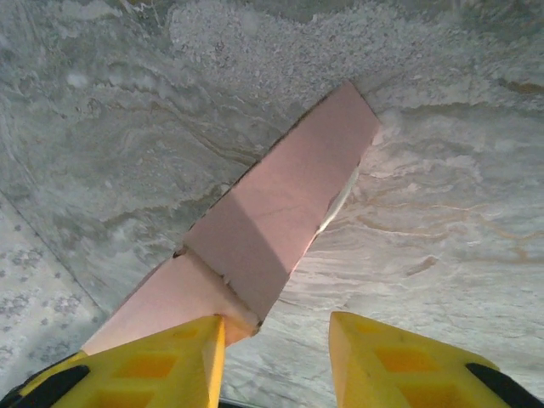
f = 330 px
[request] What is the distance between the camera and pixel (7, 170)? A rough figure will do.
[reply] 52 cm.
[request] What is the distance between the camera and pixel (76, 318)? A rough figure will do.
[reply] 65 cm.
[request] What is the distance between the camera and pixel (106, 357)? A rough figure will do.
[reply] 7 cm.
[request] What is the distance between the camera and pixel (299, 373)? A rough figure will do.
[reply] 36 cm.
